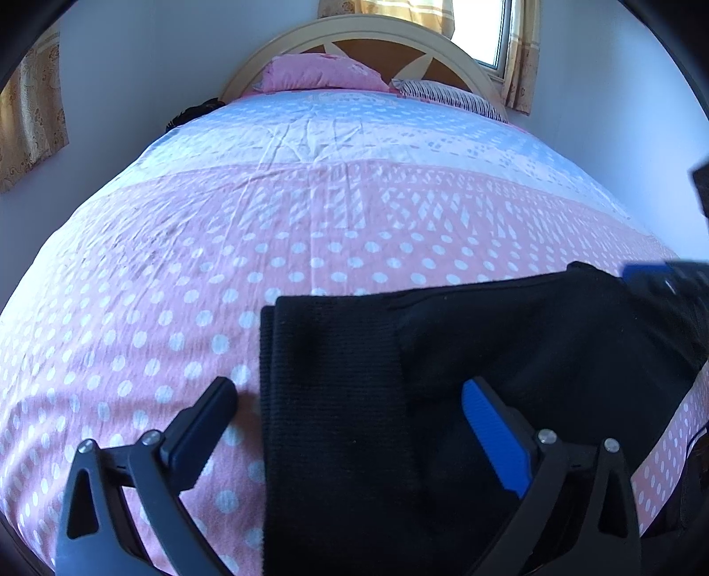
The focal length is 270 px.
**What depth does the camera see the striped pillow at pixel (448, 95) at?
(A) 1049 mm
(B) 491 mm
(C) 336 mm
(D) 717 mm**
A

**When you look at this picture and think about how far things are from the camera, which would you say is nearer, the surface at (187, 161) or the pink pillow at pixel (323, 75)?
(A) the pink pillow at pixel (323, 75)
(B) the surface at (187, 161)**
B

**The surface at (449, 314) closer than 300 mm to the lens?
(A) Yes
(B) No**
A

**Which object has the greater depth, the surface at (468, 352) or the surface at (176, 181)?
(A) the surface at (176, 181)
(B) the surface at (468, 352)**
A

**please estimate depth for the surface at (407, 414)
(A) 161 mm
(B) 48 mm
(C) 88 mm**
C

